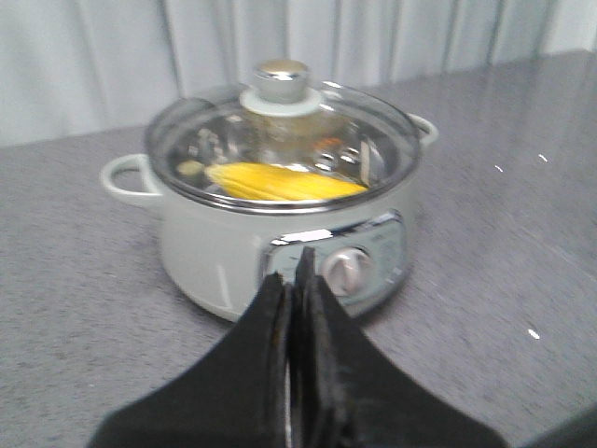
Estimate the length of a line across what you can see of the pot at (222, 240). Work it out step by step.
True size ≈ 24.6 cm
Opposite edges: (146, 138), (411, 258)
Apparent size = sqrt((411 - 146)^2 + (258 - 138)^2) = 291 px
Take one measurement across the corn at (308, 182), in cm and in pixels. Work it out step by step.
True size ≈ 15.0 cm
Opposite edges: (210, 179), (362, 185)
Apparent size = sqrt((362 - 210)^2 + (185 - 179)^2) = 152 px
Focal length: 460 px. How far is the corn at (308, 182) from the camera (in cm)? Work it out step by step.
Distance from the camera = focal length * true size / apparent size = 460 * 15.0 / 152 = 45.4 cm
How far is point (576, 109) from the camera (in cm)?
79.5
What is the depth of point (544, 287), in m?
0.438
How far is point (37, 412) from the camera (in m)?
0.333
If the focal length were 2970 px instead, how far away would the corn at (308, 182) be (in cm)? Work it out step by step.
Distance from the camera = focal length * true size / apparent size = 2970 * 15.0 / 152 = 293.1 cm
